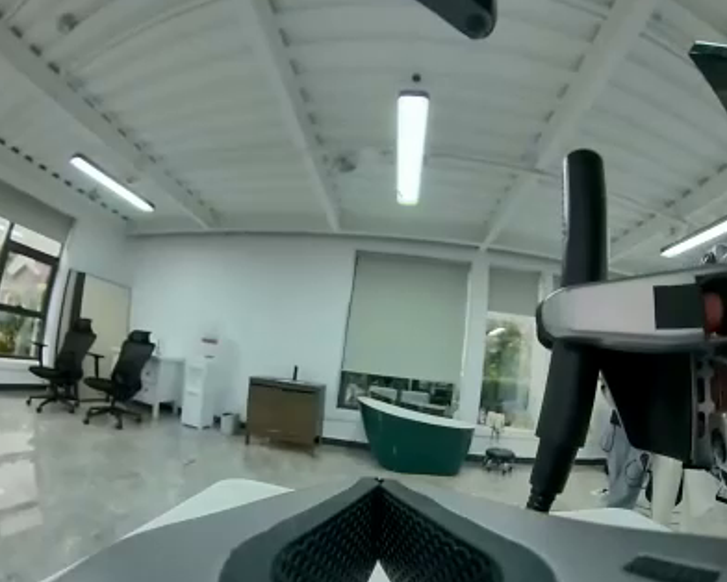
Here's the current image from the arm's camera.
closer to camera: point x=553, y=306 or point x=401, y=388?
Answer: point x=553, y=306
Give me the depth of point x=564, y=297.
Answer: 0.4 feet
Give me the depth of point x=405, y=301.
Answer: 12.0 feet
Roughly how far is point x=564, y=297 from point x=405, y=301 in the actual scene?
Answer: 11.8 feet
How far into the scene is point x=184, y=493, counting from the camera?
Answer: 4.6 feet
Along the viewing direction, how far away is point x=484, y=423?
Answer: 10.2 feet
